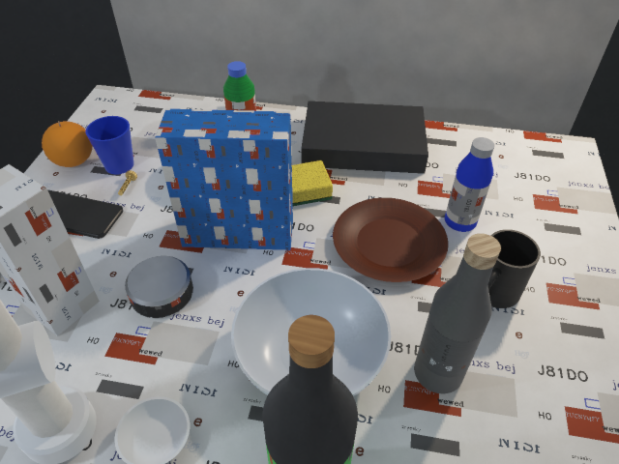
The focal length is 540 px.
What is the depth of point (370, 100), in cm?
119.1
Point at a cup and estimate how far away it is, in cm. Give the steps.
Location: (113, 149)
Edge pixels: (106, 116), (113, 173)
Size in the image = sqrt((113 - 106)**2 + (173 - 116)**2) = 57 px
True size ~ 9.5 cm
Distance = focal length * true size / size in the image = 540 * 9.5 / 57 = 90.0 cm
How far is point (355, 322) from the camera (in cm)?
69.2
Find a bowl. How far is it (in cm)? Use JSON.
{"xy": [310, 297], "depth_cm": 71.4}
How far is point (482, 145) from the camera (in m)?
0.73
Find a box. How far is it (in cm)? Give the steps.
Location: (228, 177)
Edge pixels: (164, 177), (291, 181)
Size in the image = sqrt((291 - 164)**2 + (181 - 177)**2) = 127 px
True size ~ 16.4 cm
Distance = focal length * true size / size in the image = 540 * 16.4 / 127 = 69.7 cm
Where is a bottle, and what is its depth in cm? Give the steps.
Location: (457, 318)
Edge pixels: (431, 303), (487, 322)
Size in the image = sqrt((487 - 431)**2 + (322 - 303)**2) = 59 px
True size ~ 5.7 cm
Distance = focal length * true size / size in the image = 540 * 5.7 / 59 = 52.2 cm
